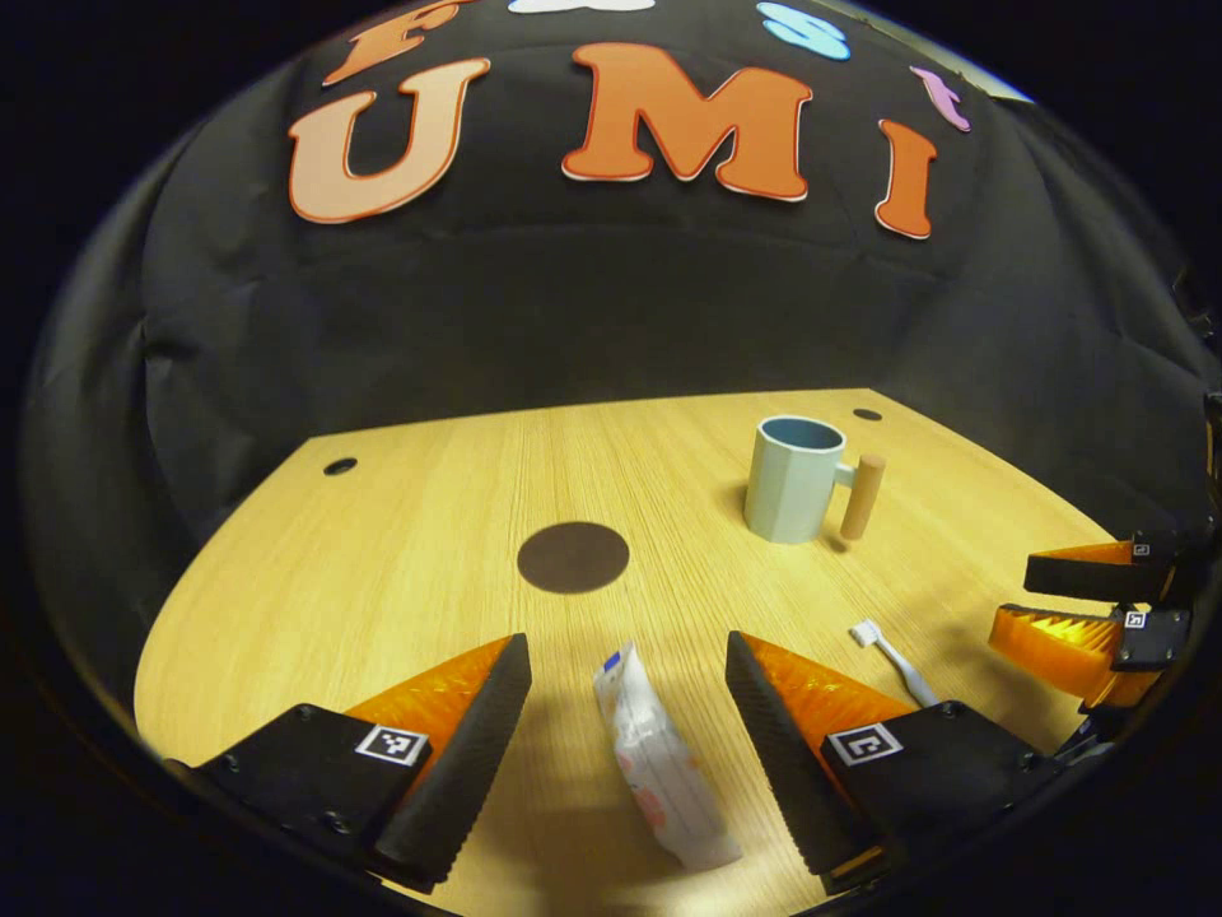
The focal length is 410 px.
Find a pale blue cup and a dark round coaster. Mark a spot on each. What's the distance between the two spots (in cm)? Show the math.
Pale blue cup: at (792, 479), depth ≈ 28.5 cm
Dark round coaster: at (573, 558), depth ≈ 31.2 cm
Difference in the image plane ≈ 17.9 cm
Depth difference = 31.2 - 28.5 = 2.7 cm
Total distance = √(difference in the image plane² + depth difference²) = √(17.9² + 2.7²) = 18.1 cm
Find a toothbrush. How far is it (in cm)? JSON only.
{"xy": [892, 659], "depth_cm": 19.5}
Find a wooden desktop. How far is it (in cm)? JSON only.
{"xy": [423, 573], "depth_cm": 30.1}
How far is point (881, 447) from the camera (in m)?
0.476
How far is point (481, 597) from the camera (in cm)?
27.6
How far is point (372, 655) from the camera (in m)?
0.216
